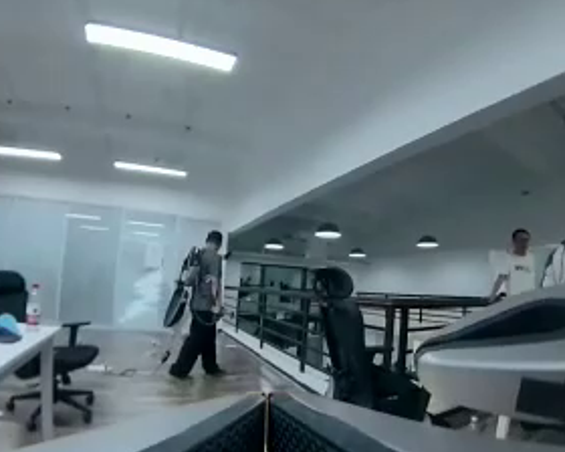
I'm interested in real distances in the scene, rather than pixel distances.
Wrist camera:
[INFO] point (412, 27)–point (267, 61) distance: 1.81 metres.
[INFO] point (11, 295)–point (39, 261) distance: 3.73 metres.
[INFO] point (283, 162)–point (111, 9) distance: 2.83 metres.
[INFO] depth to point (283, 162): 4.28 metres.
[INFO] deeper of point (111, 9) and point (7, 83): Point (7, 83).
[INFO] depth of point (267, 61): 3.48 metres.
